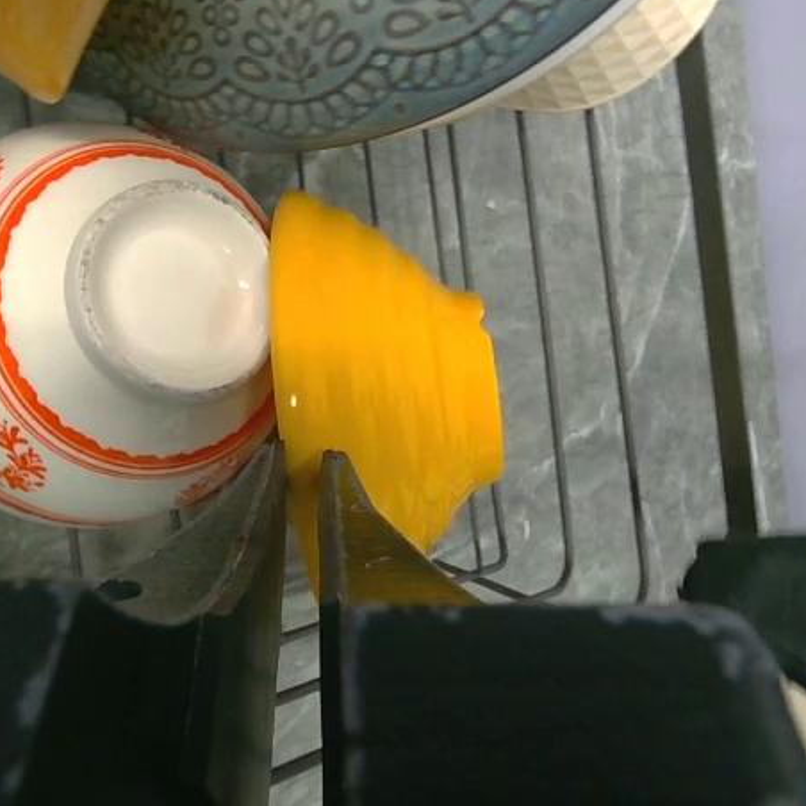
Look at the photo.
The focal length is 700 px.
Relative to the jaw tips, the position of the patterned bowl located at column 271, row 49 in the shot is higher.
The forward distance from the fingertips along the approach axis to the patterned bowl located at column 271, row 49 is 0.069 m.
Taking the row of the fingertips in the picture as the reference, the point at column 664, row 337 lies above it.
